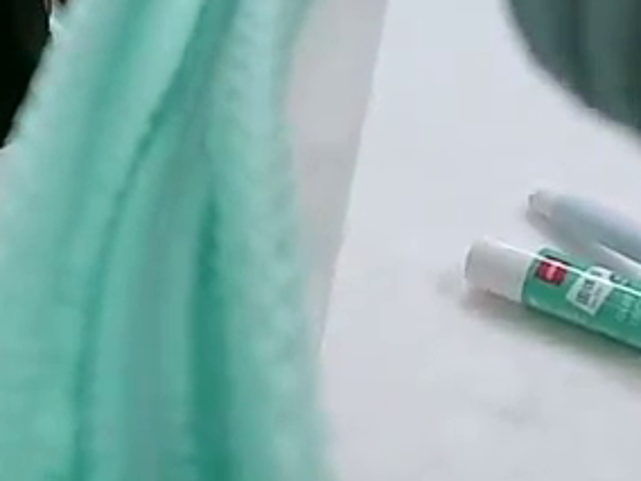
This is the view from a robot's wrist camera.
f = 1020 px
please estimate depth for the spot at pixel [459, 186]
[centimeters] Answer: 35.5 cm
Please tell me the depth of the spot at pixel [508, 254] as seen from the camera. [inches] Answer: 12.6 in
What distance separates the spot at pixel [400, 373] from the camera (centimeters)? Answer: 30.2 cm
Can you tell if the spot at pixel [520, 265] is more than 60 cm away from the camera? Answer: No
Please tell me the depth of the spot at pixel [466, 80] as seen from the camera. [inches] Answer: 15.6 in
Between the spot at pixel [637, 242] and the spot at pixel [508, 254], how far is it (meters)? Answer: 0.038 m
